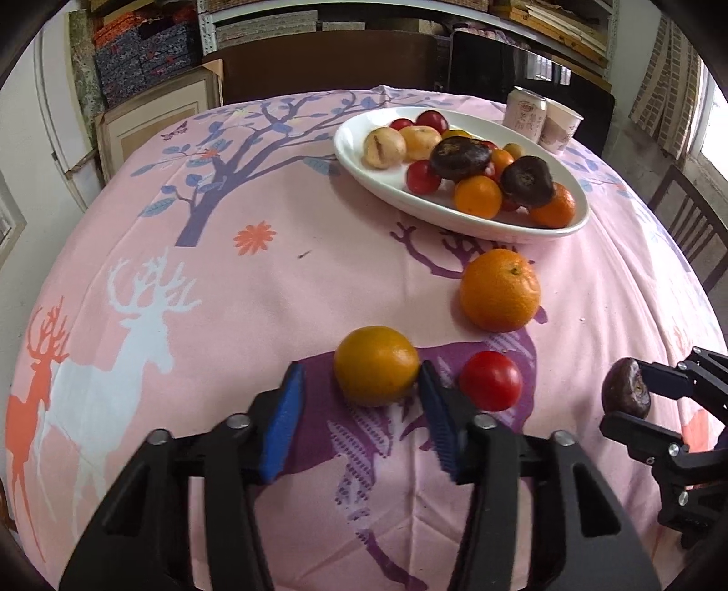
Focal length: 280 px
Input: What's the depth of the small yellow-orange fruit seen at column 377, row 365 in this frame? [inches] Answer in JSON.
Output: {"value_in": 4.2}
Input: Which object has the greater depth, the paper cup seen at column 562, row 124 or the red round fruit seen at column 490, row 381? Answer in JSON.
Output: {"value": "paper cup"}
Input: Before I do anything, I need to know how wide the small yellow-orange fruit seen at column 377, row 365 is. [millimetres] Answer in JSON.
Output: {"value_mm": 36}
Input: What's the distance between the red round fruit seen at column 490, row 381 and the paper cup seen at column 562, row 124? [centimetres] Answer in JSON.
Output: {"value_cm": 43.3}
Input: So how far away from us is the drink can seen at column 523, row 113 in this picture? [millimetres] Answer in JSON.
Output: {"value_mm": 290}
